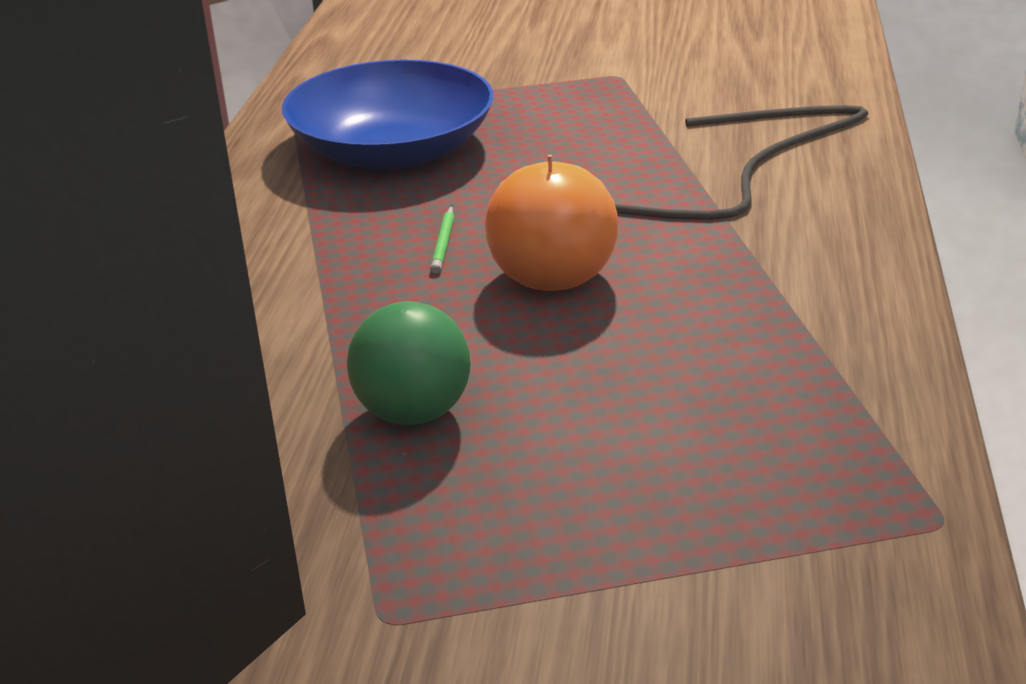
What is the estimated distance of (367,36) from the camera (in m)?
1.232

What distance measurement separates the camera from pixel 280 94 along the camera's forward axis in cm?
112.4

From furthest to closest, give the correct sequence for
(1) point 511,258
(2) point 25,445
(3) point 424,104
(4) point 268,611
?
1. (3) point 424,104
2. (1) point 511,258
3. (4) point 268,611
4. (2) point 25,445

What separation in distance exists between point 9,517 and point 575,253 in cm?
48.9

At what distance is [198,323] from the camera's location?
390mm

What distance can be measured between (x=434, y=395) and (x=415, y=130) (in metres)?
0.400

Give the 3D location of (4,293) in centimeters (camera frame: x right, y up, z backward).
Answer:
(-12.6, 1.2, -33.0)

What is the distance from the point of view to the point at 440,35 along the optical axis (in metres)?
1.227

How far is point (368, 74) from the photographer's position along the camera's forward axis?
3.506 feet

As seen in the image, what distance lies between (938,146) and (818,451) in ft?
8.235

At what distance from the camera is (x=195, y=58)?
360mm

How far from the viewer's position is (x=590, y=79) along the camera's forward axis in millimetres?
1127

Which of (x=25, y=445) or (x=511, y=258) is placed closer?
(x=25, y=445)

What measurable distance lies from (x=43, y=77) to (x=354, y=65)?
761 mm

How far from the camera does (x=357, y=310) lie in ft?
2.729

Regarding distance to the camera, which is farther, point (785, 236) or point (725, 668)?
point (785, 236)

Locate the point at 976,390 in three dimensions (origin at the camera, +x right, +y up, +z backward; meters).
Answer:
(0.779, -0.082, -2.240)

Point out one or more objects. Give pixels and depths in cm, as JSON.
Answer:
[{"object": "bowl", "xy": [388, 111], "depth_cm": 106.5}]
